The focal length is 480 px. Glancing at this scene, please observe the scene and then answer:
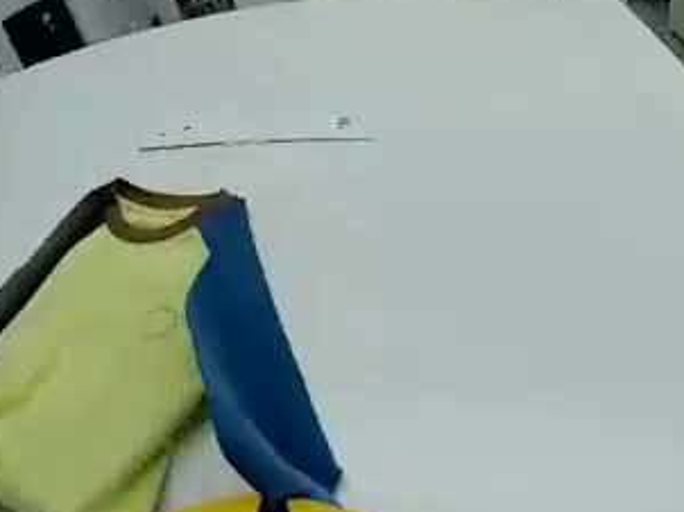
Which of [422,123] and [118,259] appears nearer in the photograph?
[118,259]

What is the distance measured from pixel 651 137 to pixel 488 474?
0.398m

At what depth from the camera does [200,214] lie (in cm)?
41.2

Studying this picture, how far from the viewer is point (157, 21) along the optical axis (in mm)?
2705

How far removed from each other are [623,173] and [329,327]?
0.307 metres

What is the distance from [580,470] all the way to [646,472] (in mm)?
42

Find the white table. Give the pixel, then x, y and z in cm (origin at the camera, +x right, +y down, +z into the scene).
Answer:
(578,354), at (14.9, 5.9, 26.7)

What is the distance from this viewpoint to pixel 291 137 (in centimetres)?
49.9

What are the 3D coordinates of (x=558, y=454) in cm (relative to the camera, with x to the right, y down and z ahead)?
(12.2, 10.5, 22.6)

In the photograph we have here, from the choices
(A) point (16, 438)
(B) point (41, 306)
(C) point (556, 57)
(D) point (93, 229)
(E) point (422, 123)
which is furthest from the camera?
(C) point (556, 57)

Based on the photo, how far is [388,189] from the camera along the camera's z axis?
1.341 ft

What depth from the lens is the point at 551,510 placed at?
204mm

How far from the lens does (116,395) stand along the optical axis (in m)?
0.275

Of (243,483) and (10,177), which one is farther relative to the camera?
(10,177)

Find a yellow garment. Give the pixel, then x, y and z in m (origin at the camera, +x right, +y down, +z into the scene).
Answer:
[82,372], at (-0.181, 0.083, 0.294)

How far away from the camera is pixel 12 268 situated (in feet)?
1.359

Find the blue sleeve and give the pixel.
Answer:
(252, 354)

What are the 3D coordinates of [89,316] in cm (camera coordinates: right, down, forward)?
(-19.9, 4.8, 33.9)

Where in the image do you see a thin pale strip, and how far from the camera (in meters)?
(261, 137), 0.510 meters

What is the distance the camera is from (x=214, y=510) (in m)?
0.091

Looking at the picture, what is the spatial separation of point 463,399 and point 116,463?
0.200 m
